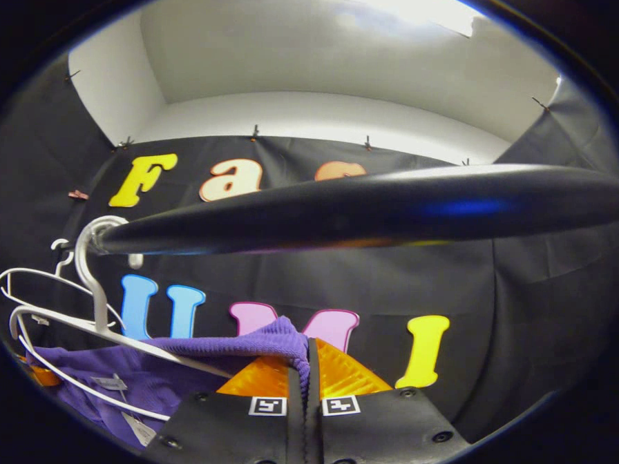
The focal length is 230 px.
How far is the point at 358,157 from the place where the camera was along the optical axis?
32.60 inches

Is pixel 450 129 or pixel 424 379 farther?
pixel 450 129

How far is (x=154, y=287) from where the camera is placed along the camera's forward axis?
1.659 ft

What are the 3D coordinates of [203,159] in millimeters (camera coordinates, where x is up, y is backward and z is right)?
(324, -748, -413)

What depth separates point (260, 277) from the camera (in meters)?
0.560

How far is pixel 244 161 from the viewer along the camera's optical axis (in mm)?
757

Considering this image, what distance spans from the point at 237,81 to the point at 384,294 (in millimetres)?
1998

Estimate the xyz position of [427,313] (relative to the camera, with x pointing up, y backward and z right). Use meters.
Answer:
(-0.270, -0.539, 0.350)

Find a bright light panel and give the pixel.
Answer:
[397,1]

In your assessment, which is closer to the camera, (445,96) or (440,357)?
(440,357)

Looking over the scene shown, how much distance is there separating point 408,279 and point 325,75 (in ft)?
5.754

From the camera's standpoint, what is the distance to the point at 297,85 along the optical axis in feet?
4.716

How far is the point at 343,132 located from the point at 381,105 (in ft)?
2.146

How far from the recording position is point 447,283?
59.6 cm

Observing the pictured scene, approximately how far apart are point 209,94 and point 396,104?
1.674 m

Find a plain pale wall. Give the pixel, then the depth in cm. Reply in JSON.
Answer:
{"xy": [329, 115], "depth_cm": 133.3}

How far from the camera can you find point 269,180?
28.52 inches

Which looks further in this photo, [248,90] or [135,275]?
[248,90]

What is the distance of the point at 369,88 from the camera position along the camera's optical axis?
140.9 centimetres
